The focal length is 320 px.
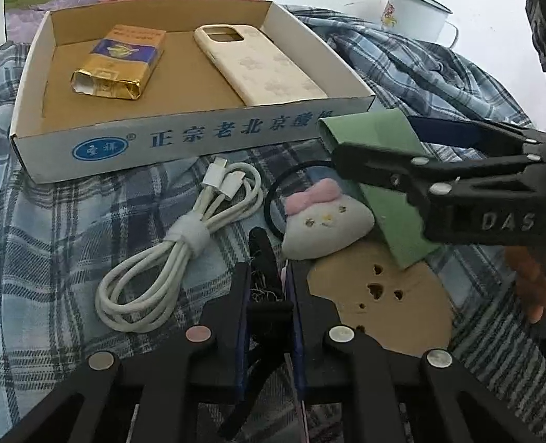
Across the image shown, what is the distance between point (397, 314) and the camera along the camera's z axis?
140 mm

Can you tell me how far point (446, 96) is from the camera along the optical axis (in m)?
0.295

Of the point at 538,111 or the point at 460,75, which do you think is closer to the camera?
the point at 460,75

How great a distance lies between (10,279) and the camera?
104 millimetres

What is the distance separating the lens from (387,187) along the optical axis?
13.1 centimetres

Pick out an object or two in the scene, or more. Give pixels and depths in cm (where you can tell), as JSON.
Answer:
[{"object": "pink bow", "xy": [326, 221], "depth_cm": 14.7}, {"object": "white coiled cable", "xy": [175, 255]}]

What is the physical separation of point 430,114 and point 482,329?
21.9 cm

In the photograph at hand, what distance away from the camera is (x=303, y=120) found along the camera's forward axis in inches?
7.93

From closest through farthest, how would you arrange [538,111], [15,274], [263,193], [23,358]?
[23,358]
[15,274]
[263,193]
[538,111]

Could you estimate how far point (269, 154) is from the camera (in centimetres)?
20.8

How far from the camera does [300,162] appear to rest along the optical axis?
0.690ft

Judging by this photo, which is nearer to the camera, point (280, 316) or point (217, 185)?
point (280, 316)

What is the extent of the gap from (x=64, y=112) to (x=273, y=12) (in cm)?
23.2

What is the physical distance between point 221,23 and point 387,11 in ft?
0.902

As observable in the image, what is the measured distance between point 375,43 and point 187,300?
31.8 cm

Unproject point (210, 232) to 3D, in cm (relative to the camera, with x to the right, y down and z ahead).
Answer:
(-3.1, 0.6, 15.7)

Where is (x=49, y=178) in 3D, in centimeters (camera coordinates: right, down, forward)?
(-12.4, -2.1, 14.6)

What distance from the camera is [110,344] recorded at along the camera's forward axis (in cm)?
11.7
